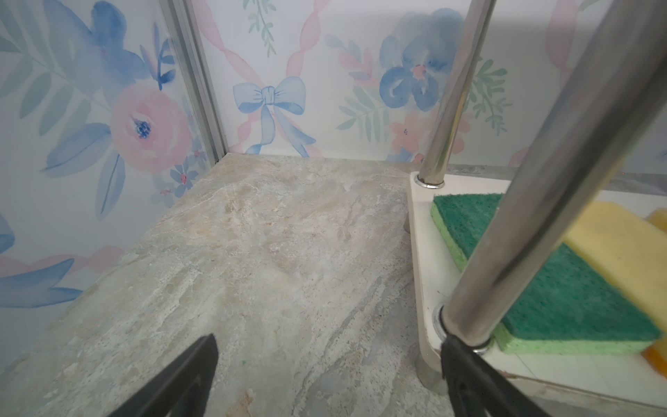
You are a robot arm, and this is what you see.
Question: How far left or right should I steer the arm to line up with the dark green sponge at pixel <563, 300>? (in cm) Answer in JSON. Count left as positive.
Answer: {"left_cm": -12.7}

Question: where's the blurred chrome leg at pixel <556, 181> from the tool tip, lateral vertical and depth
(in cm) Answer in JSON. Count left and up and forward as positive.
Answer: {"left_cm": -6.8, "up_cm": 6.5, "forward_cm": 0.3}

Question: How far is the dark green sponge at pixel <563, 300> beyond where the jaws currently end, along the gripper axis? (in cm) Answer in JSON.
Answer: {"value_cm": 2.9}

